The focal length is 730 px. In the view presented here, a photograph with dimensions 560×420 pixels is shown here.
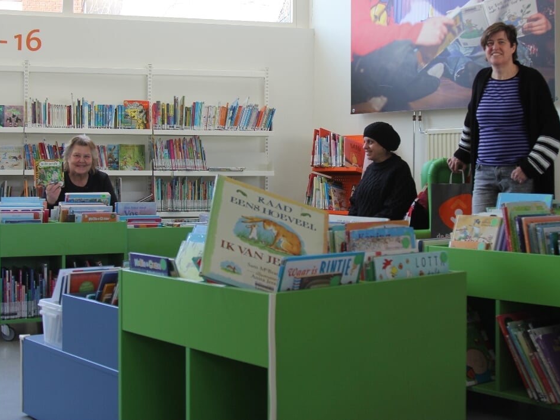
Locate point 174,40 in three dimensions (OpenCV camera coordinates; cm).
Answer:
(-97, -155, 673)

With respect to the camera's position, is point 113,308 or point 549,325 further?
point 549,325

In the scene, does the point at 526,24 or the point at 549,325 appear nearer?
the point at 549,325

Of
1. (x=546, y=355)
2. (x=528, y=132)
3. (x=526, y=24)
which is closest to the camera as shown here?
(x=546, y=355)

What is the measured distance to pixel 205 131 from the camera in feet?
21.3

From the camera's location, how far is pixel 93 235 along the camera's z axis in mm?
4005

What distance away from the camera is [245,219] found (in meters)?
1.79

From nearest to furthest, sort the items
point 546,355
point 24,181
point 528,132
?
1. point 546,355
2. point 528,132
3. point 24,181

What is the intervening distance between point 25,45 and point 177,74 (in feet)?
4.36

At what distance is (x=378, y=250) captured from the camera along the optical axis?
81.6 inches

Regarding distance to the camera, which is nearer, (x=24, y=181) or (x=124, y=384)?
(x=124, y=384)

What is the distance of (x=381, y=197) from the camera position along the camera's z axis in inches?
174

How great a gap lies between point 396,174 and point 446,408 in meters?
2.51

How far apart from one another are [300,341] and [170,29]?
18.1ft

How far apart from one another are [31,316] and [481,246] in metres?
2.53

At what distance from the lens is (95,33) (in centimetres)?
653

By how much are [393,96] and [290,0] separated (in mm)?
1831

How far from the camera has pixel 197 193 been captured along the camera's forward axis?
6546 millimetres

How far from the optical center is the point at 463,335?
208 centimetres

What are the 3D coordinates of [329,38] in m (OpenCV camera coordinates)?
(0.47, -1.61, 6.88)

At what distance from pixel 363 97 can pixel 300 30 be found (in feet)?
3.82

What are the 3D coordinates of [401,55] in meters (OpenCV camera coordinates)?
(0.99, -1.26, 5.98)

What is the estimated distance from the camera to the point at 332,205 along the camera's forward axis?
6365 mm
